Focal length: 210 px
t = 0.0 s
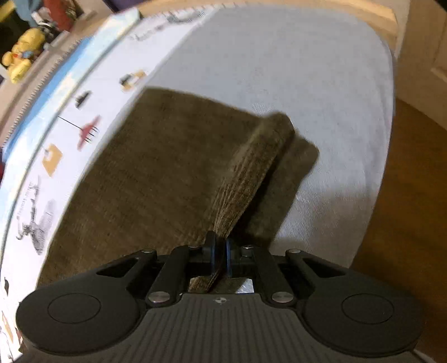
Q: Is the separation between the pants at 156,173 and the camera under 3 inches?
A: No
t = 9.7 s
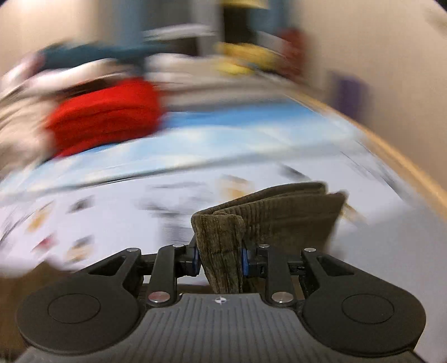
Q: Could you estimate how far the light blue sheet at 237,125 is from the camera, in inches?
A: 34.9 inches
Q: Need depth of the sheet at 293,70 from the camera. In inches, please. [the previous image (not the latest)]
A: 9.3 inches
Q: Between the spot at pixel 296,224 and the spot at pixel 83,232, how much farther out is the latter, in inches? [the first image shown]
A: 1.2 inches
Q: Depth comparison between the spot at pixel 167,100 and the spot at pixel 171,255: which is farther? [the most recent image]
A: The spot at pixel 167,100
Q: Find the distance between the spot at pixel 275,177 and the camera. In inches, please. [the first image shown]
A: 6.9 inches
